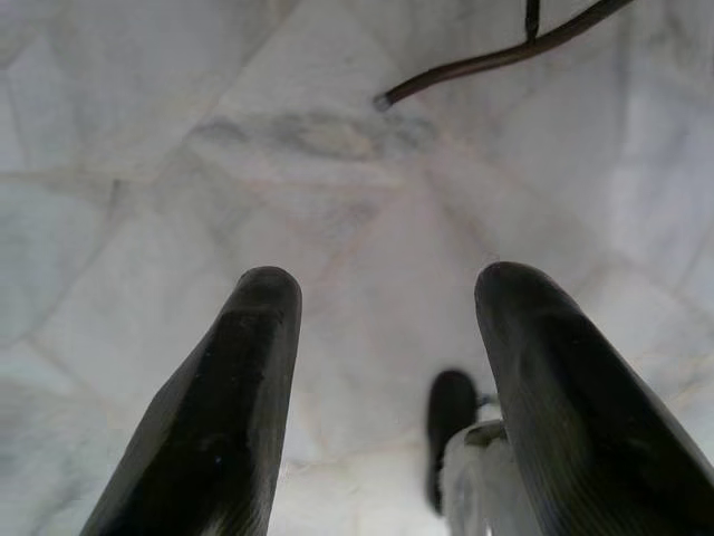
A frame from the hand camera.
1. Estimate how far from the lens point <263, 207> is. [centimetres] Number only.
68.9
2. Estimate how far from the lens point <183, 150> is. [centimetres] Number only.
72.3
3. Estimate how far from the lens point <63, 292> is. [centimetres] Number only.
70.9
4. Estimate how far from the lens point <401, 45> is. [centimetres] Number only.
72.4
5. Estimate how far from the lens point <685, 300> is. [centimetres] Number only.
64.6
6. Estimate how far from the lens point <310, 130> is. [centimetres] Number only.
70.4
